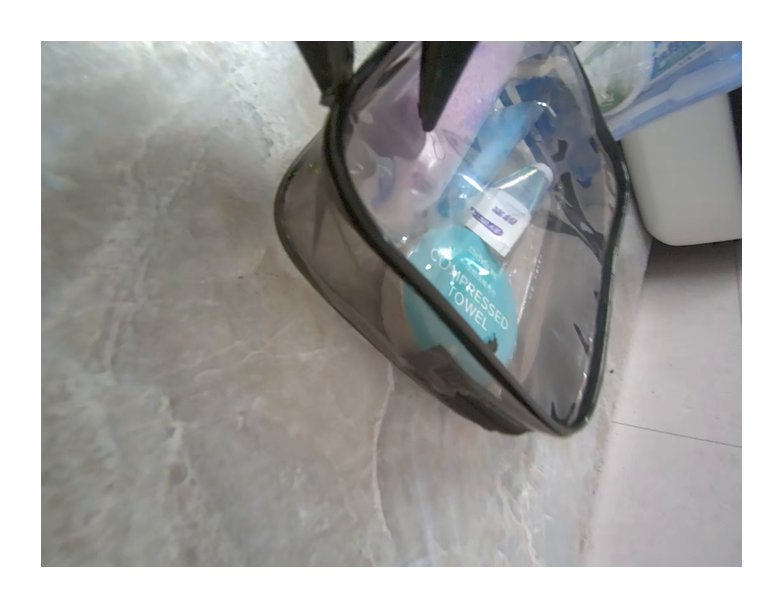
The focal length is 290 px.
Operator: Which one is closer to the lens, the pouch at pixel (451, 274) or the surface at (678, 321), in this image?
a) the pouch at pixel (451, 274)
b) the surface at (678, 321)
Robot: a)
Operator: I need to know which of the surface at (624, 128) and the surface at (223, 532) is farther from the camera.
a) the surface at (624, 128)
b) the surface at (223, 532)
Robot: a)
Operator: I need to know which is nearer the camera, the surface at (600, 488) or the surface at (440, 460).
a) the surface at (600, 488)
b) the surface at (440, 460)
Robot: b)
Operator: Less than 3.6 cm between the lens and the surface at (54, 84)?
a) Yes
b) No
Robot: b)
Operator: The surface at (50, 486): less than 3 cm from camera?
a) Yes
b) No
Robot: b)
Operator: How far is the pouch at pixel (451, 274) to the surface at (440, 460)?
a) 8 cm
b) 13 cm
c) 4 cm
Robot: a)
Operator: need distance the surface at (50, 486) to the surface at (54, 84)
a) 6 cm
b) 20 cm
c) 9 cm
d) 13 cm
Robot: c)
